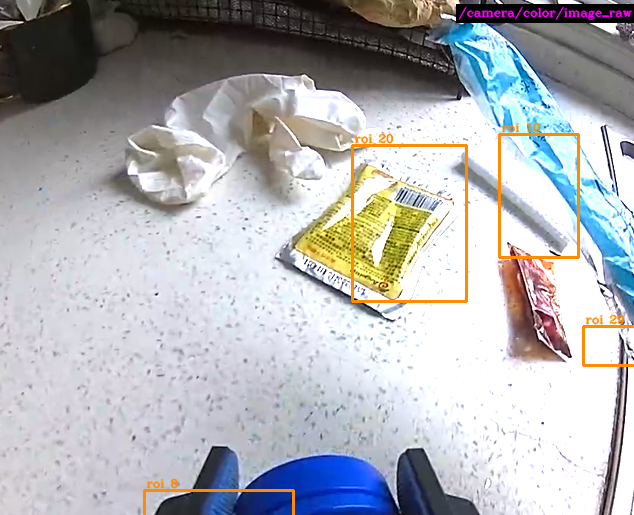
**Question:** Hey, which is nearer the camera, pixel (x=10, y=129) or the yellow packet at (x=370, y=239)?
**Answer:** The yellow packet at (x=370, y=239)

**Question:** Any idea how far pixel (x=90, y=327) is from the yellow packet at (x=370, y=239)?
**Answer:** Approximately 5.9 inches

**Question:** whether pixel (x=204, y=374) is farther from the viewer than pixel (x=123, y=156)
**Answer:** No

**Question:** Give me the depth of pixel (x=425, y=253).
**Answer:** Approximately 9.4 inches

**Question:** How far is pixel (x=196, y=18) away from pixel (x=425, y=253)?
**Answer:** Approximately 12.9 inches

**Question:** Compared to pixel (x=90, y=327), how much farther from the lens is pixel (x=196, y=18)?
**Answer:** Approximately 7.4 inches

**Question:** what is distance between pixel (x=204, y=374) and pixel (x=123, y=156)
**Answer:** Approximately 6.8 inches

